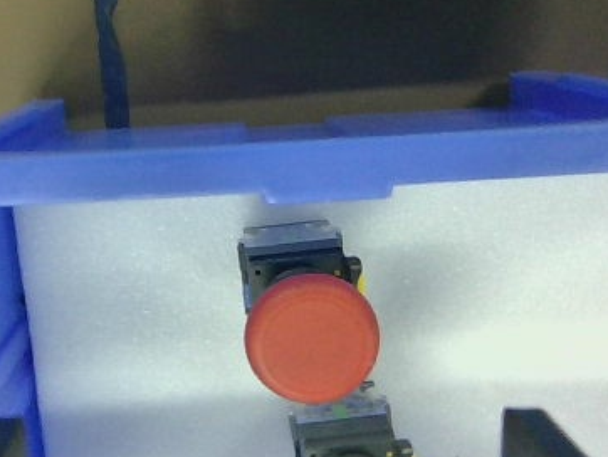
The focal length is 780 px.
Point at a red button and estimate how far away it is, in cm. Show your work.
Position in the image: (311, 326)
Edge pixels: (246, 338), (378, 338)
Span in the image = 378 - 246 = 132 px
Actual span: about 3.9 cm
Depth = focal length * actual span / span in the image = 780 * 3.9 / 132 = 23.0 cm
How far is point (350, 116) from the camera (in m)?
0.310
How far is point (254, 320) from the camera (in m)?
0.232
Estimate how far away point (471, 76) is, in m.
0.305
